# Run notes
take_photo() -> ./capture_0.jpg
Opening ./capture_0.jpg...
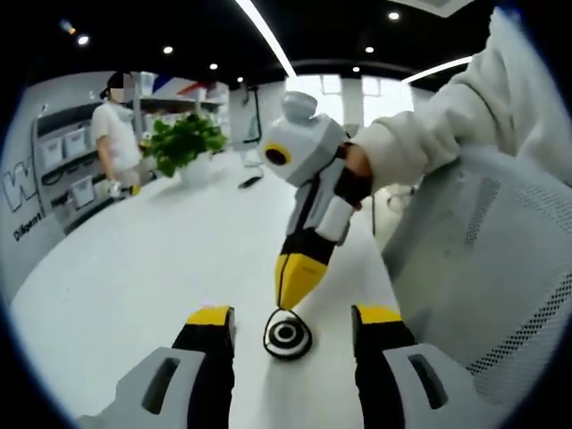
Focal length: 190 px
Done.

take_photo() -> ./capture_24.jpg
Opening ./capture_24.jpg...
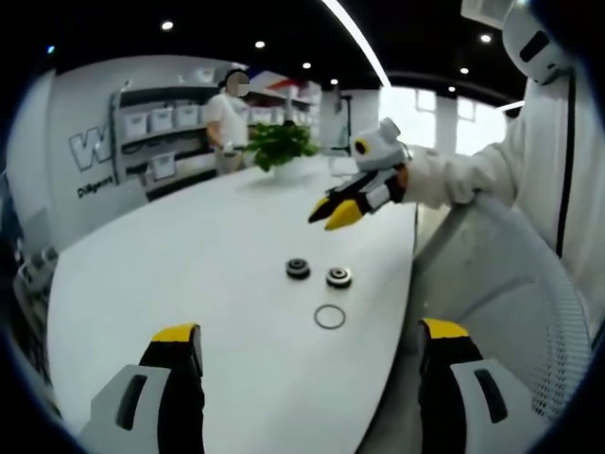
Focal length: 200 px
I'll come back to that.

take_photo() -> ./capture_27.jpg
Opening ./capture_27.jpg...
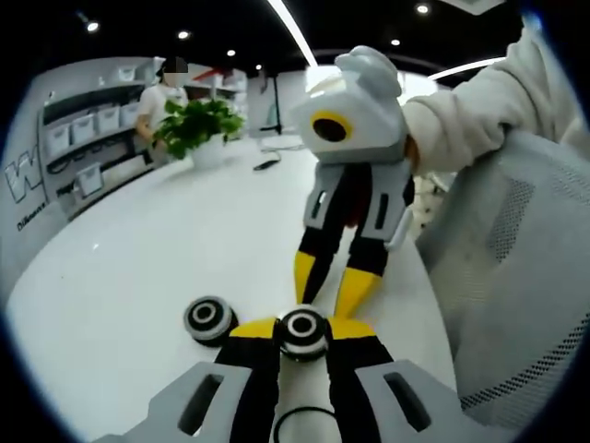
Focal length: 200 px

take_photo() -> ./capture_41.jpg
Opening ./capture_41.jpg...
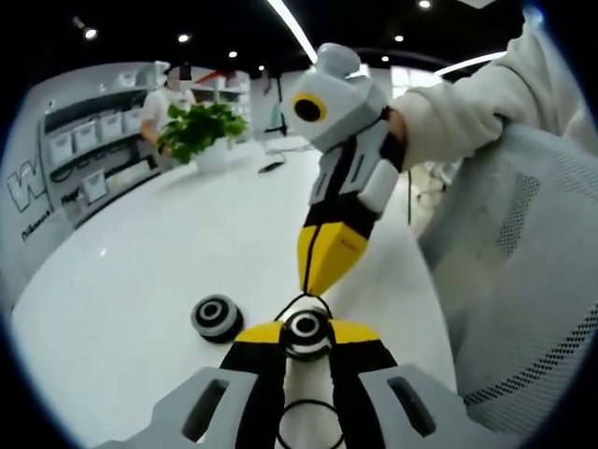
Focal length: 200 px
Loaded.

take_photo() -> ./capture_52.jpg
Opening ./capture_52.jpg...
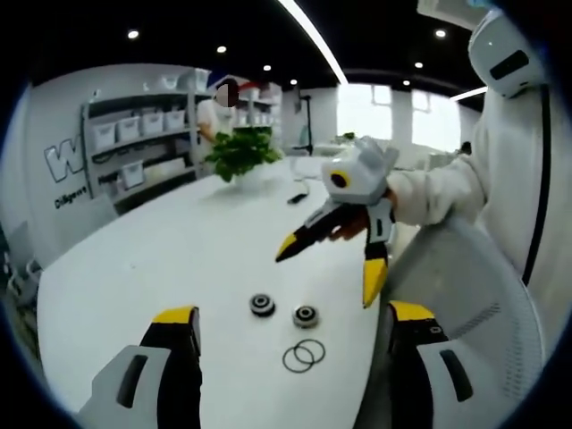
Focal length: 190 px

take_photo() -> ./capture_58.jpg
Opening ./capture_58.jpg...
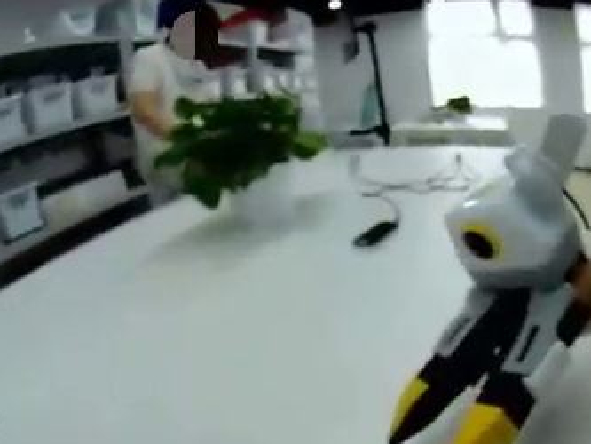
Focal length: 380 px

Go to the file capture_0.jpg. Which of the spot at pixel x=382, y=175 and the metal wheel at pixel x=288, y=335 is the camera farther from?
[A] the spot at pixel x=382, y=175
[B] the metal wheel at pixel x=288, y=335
[A]
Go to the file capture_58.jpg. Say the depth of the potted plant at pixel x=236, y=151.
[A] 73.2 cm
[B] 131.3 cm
[A]
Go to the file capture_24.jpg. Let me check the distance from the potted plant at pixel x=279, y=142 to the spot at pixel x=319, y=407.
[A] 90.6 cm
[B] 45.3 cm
[A]
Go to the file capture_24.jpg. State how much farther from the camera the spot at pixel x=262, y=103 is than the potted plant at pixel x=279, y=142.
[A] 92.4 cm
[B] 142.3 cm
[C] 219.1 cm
[C]
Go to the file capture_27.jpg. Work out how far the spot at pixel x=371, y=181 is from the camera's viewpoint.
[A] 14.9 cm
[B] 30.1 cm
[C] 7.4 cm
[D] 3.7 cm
[A]
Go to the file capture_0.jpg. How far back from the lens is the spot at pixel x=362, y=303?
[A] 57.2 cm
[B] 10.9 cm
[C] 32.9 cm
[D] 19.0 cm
[D]
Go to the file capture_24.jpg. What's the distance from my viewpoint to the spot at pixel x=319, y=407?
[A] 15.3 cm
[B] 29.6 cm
[A]
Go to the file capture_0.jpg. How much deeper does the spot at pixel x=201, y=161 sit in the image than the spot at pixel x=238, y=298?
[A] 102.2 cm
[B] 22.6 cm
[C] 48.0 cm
[C]
